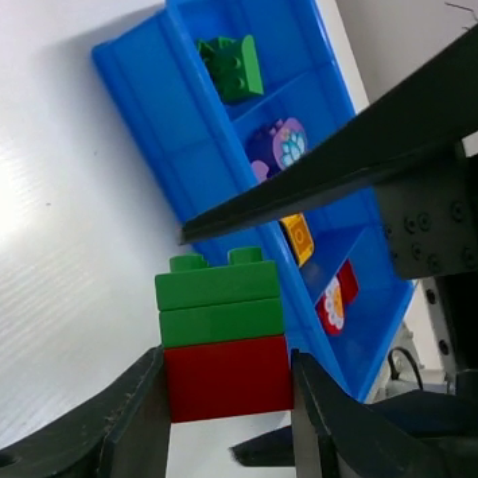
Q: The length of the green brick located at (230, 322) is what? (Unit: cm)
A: 3.1cm
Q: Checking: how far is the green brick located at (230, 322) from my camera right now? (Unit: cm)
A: 13.5cm
